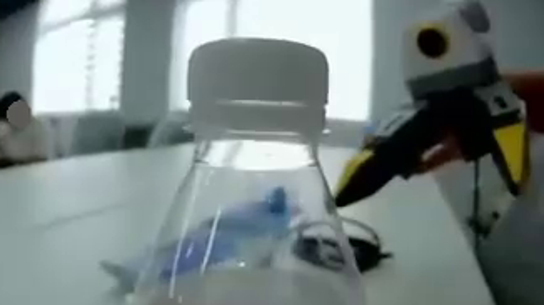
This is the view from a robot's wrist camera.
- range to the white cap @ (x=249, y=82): 7.3 cm
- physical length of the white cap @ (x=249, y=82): 3.2 cm
